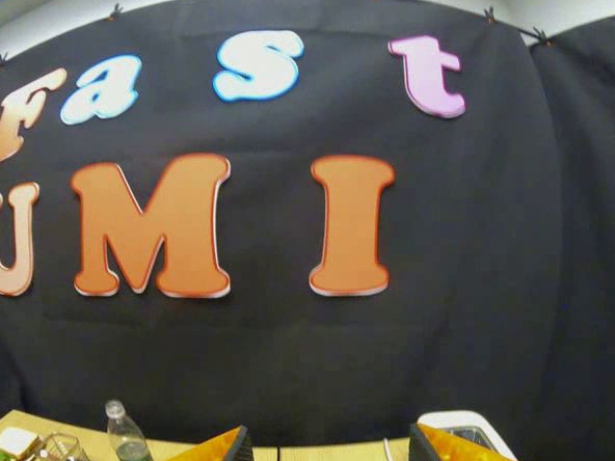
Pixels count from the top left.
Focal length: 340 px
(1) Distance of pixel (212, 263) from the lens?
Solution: roughly 55.4 cm
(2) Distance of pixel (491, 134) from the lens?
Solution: roughly 57.0 cm
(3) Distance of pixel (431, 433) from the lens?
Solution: roughly 10.1 cm
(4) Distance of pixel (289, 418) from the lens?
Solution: roughly 57.0 cm
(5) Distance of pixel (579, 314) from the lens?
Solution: roughly 57.8 cm
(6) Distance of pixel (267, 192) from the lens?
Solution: roughly 56.0 cm
